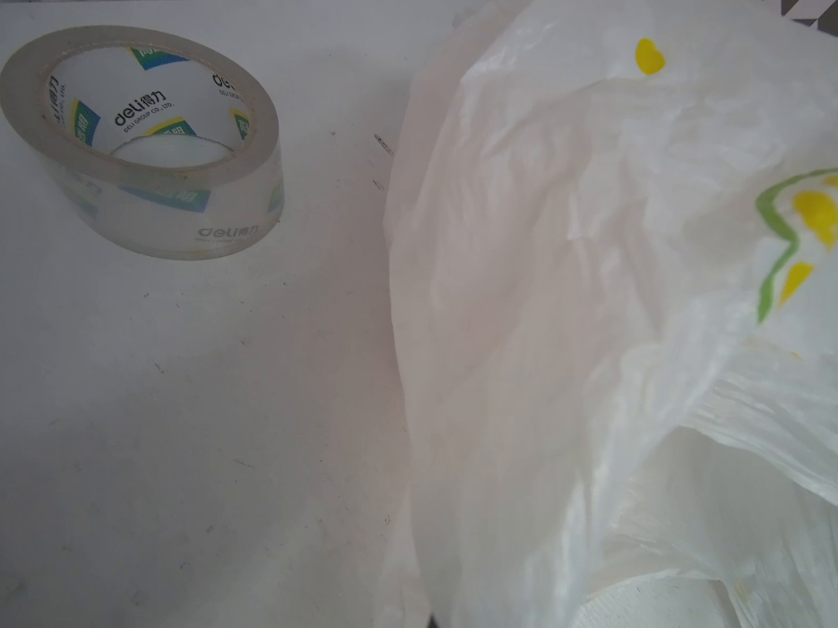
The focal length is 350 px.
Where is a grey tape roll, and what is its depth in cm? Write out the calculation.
Location: (95, 87)
Edges: (67, 198), (241, 67)
Size in pixels = sqrt((241 - 67)^2 + (198 - 67)^2) = 218 px
Physical size ≈ 10.4 cm
Distance from the camera = focal length * physical size / size in pixels = 350 * 10.4 / 218 = 16.7 cm
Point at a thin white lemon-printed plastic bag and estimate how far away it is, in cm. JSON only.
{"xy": [608, 120], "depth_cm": 9.9}
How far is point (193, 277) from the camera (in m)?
0.195
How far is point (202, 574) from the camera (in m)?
0.149
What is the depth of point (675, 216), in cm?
7.6
